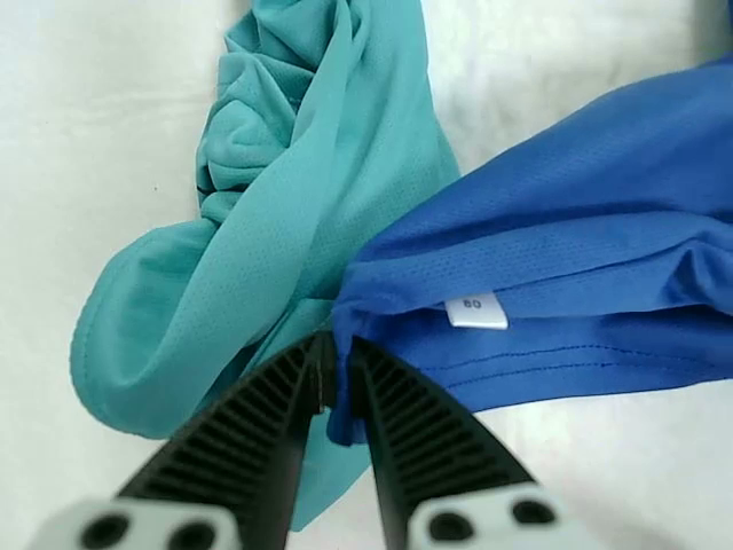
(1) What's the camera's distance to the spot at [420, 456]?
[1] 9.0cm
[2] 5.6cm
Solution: 1
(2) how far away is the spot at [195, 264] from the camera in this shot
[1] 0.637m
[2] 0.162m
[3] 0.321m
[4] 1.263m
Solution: 2
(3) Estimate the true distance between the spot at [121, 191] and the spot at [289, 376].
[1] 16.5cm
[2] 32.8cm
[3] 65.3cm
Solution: 1
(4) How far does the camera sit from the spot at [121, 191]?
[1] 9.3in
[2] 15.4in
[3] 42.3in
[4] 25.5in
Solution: 1
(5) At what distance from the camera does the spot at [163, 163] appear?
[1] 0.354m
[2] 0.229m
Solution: 2
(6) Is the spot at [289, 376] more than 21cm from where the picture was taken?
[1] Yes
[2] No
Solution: 2
